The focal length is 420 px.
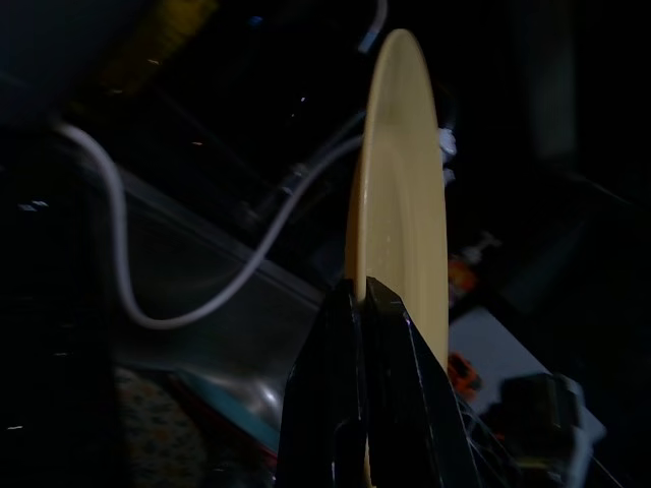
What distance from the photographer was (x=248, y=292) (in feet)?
1.776

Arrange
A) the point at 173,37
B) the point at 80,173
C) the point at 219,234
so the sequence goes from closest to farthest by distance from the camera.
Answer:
the point at 80,173 < the point at 173,37 < the point at 219,234

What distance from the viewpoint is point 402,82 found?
0.628ft

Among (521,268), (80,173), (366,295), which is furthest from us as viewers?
(521,268)

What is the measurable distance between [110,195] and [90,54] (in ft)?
0.433

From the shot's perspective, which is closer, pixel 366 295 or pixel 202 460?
pixel 366 295

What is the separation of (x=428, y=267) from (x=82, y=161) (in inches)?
11.28

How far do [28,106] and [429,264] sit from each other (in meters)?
0.265

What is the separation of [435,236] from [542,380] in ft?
0.444

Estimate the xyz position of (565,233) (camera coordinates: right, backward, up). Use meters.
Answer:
(0.496, -0.859, 0.025)

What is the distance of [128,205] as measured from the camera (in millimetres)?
408

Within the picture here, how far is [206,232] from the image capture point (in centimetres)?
49.1

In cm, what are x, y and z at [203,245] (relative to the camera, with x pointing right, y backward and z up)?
(-14.7, -48.4, -0.1)

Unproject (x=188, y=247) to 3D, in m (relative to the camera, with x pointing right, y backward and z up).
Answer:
(-0.160, -0.470, -0.003)

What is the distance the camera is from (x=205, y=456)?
409 millimetres

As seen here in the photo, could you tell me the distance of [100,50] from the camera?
0.253 metres

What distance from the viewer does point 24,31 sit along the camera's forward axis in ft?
0.732

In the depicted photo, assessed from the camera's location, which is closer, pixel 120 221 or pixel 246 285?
pixel 120 221

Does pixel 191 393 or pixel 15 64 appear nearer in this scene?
pixel 15 64

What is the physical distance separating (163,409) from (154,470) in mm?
76

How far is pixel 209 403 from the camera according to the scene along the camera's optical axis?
0.472 meters

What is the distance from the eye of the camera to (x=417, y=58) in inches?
7.73
